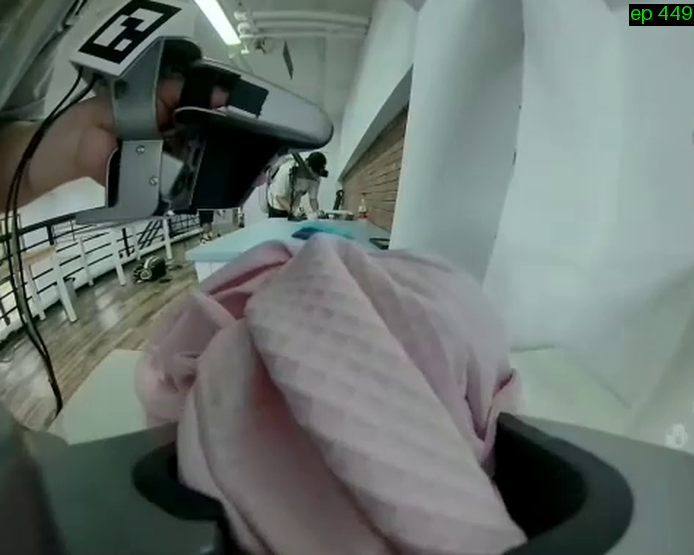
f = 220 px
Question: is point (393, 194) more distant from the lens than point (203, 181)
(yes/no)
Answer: yes

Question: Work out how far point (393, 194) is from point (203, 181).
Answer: 123 centimetres

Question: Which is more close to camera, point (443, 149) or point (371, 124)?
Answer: point (443, 149)

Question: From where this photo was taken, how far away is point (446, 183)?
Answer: 31 centimetres

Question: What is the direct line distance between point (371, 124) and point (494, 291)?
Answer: 149 centimetres

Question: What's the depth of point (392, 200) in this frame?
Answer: 128 centimetres

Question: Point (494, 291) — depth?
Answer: 21 centimetres

